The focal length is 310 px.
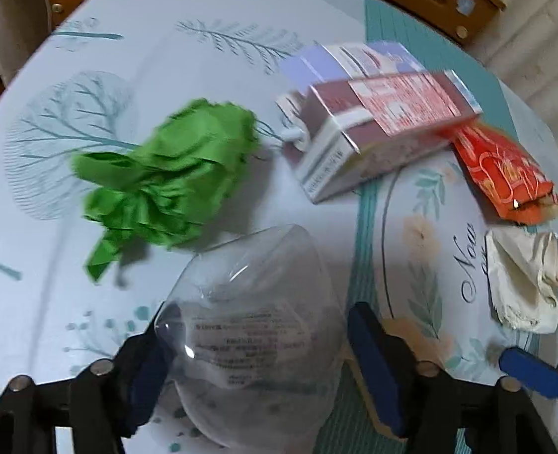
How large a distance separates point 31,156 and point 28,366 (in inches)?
4.27

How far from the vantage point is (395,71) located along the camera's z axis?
16.9 centimetres

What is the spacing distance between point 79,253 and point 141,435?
0.087 metres

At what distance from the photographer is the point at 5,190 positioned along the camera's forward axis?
0.113 meters

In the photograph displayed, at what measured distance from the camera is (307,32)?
211mm

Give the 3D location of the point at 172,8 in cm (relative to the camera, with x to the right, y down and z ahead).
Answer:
(-8.0, -17.0, 18.3)

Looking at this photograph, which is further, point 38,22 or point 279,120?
point 38,22

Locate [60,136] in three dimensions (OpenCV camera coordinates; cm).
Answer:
(-11.8, -5.0, 13.1)

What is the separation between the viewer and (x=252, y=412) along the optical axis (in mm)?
98

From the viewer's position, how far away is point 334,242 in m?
0.157

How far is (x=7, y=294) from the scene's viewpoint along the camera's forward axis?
100 mm

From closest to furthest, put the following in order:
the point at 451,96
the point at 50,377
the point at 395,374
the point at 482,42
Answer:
the point at 395,374 < the point at 50,377 < the point at 451,96 < the point at 482,42

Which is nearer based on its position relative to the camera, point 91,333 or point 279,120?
point 91,333

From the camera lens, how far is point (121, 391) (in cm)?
6.5

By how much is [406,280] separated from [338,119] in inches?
3.94

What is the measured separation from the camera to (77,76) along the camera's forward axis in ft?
0.474

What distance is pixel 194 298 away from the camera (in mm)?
97

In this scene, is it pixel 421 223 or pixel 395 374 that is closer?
pixel 395 374

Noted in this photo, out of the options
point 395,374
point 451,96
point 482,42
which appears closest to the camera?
point 395,374

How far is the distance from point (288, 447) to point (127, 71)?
225 mm

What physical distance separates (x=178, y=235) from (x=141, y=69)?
11.9 cm

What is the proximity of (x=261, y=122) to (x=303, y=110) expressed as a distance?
45 millimetres

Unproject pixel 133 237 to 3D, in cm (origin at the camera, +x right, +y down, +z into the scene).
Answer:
(-6.6, 0.5, 12.8)
